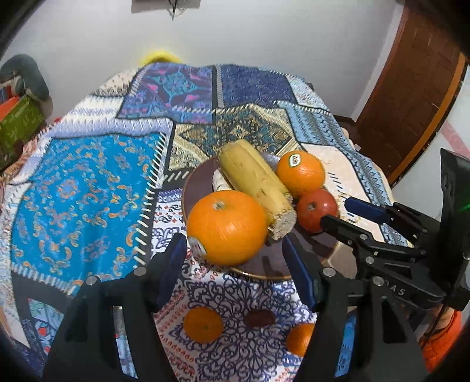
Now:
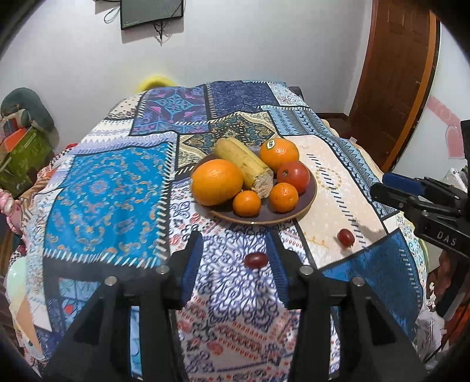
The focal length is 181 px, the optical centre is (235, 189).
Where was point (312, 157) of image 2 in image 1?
[333, 178]
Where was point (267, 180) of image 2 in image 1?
[290, 218]
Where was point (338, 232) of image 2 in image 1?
hidden
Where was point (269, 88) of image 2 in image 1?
[287, 81]
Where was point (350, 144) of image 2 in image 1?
[371, 164]
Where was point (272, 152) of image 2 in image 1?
[296, 172]
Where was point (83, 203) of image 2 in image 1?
[48, 210]
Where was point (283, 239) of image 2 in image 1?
[294, 289]
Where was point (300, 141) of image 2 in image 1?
[321, 153]
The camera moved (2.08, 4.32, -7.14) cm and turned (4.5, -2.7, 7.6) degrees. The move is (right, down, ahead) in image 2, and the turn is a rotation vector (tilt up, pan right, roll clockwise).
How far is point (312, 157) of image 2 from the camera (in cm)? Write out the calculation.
Match in image 1: (333, 178)
Lens distortion: too large to triangulate
Depth by eye ≈ 33.4 cm
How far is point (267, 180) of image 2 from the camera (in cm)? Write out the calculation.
Match in image 1: (290, 218)
Lens distortion: small
With the camera's turn undone = (290, 218) rotated by (-4.5, 2.7, -7.6) degrees = (305, 225)
Shift in y = 225 - 180 = 45 px
Pixels from centre = 225 - 189 = 36 px
Depth = (focal length · move down - pixels from centre · move ahead) / shift = (181 · 4.32 - 36 · (-7.14)) / 45 = (781.92 - (-257.04)) / 45 = 1038.96 / 45 = 23.1 cm
